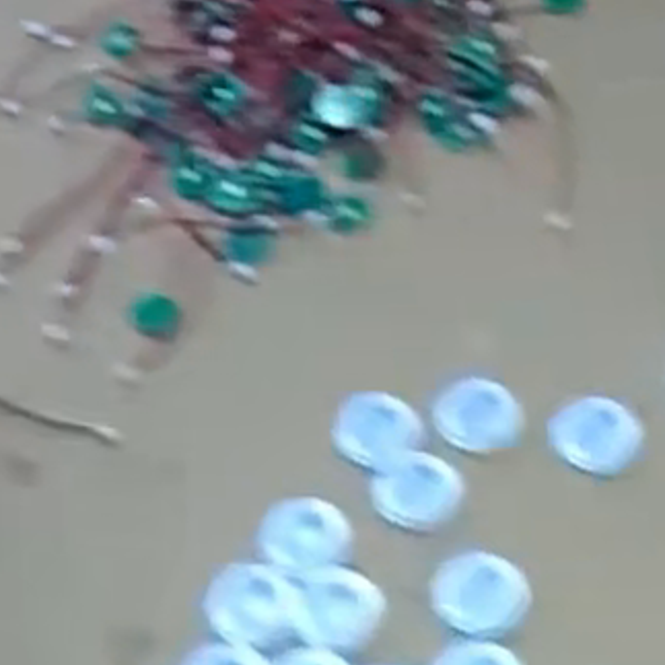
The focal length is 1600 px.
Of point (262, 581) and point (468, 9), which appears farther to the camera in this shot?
point (468, 9)

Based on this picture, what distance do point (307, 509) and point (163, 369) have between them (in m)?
0.071

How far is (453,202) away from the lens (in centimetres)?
51.9

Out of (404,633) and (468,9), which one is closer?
(404,633)

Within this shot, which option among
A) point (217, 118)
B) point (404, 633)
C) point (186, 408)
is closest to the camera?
point (404, 633)

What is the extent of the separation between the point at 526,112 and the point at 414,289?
7.7 centimetres

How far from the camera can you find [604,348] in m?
0.478

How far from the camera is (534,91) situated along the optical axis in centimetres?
53.2

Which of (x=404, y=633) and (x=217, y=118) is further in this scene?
(x=217, y=118)

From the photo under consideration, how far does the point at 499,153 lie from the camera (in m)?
0.526

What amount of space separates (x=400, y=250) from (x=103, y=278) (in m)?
0.095

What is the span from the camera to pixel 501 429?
46.8 cm

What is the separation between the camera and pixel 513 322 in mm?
488

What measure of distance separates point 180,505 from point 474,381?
3.63 inches

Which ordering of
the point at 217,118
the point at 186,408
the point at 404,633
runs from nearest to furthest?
the point at 404,633 < the point at 186,408 < the point at 217,118

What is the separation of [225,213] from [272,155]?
2.6 cm

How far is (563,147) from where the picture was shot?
1.716 feet

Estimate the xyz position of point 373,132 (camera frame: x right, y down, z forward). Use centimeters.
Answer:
(1.4, -6.7, 53.4)

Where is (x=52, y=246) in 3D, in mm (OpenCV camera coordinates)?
(-90, -28, 521)

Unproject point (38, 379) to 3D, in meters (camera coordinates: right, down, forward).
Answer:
(-0.090, 0.014, 0.501)

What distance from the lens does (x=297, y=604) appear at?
1.468ft

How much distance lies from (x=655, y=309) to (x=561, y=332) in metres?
0.030

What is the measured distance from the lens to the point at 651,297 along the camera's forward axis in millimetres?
485
